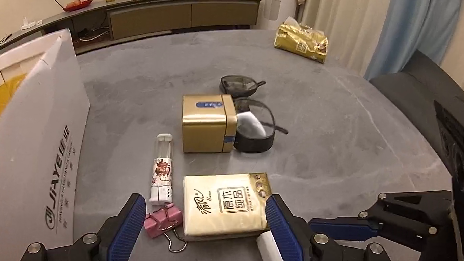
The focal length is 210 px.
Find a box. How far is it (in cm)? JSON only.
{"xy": [210, 119], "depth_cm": 19.0}
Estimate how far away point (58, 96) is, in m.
0.160
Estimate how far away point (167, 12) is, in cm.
121.7
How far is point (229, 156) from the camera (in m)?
0.220
